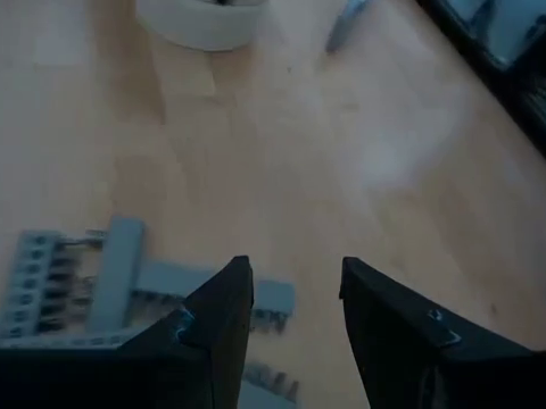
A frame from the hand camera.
Point column 108, row 88 vs point column 40, row 257: is the first one nearer the camera?
nope
depth from camera for point column 265, row 214
Give it in cm.
23.8
is point column 496, row 131 further away than 20 cm from cam
yep
How far back from the lens is point column 380, row 51? Give it in cm.
38.4
Give an estimate of the distance between point column 265, row 214 and point column 108, row 88. Give it in cm.
14.7
What distance is there between point column 468, row 56 and point column 125, row 252? Give it in cm.
42.3
Compute the depth of point column 125, row 252 in camera coordinates. Give it in cm.
19.0
What's the z-distance of point column 468, row 56 from the camera? Give it in cm.
42.1
